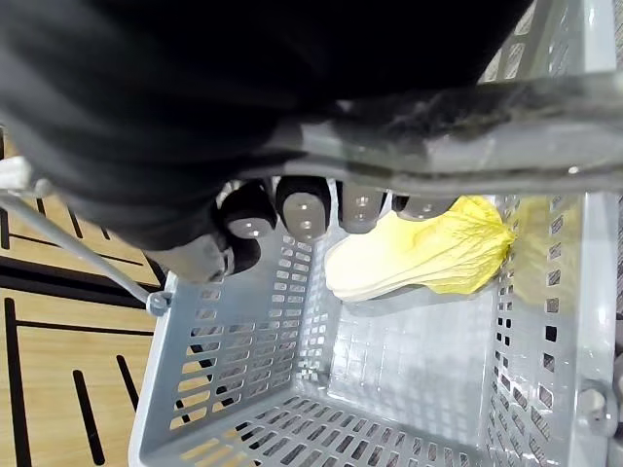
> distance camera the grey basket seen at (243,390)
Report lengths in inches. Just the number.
11.8
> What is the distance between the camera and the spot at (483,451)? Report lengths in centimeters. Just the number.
26.0
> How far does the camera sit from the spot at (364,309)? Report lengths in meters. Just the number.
0.354
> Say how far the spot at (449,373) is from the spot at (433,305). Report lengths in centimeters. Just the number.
6.8
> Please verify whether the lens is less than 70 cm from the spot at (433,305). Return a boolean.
True
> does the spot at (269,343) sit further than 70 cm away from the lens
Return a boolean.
False
